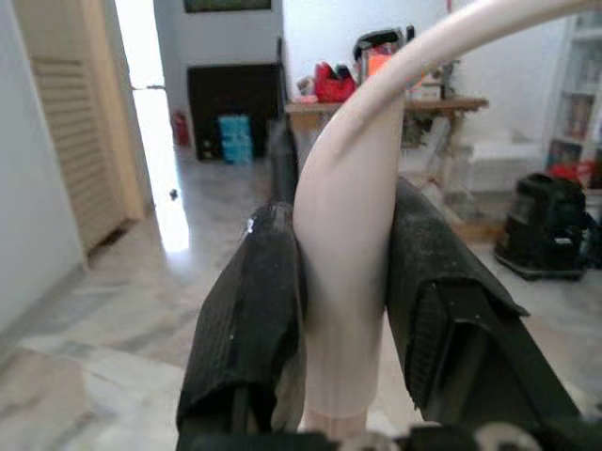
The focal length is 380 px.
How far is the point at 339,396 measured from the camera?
9.4 cm

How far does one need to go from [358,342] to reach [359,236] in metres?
0.029

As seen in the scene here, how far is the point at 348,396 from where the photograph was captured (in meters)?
0.096

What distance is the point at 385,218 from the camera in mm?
74

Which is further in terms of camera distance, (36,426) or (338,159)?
(36,426)

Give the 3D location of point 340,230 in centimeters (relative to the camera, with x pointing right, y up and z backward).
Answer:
(0.7, -0.2, -7.2)

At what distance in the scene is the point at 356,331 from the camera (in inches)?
3.32

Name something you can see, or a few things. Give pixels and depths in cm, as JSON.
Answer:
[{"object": "dustpan handle", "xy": [353, 244], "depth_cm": 7.3}]

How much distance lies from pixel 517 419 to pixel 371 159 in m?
0.060

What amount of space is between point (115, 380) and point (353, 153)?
1197mm

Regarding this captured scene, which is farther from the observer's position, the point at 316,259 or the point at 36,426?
the point at 36,426

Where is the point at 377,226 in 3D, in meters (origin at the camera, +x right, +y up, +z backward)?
(0.015, -0.002, -0.073)

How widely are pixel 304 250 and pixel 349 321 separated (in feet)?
0.062

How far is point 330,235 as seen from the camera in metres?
0.072

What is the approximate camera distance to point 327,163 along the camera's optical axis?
2.71 inches

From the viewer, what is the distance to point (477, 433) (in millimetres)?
76

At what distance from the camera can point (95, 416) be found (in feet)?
3.086

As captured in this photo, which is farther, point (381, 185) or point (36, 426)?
point (36, 426)
